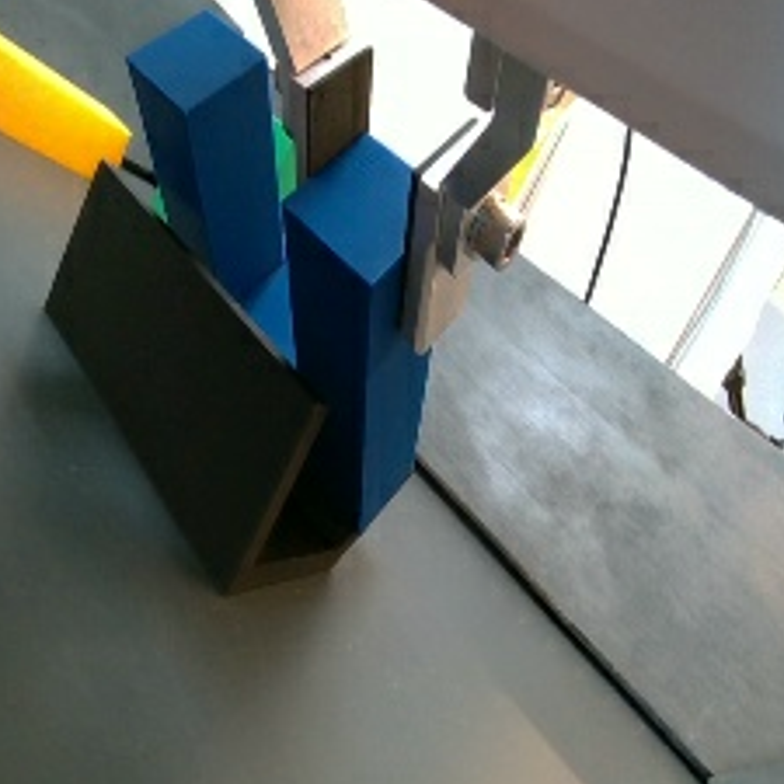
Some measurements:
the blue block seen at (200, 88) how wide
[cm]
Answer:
3.8
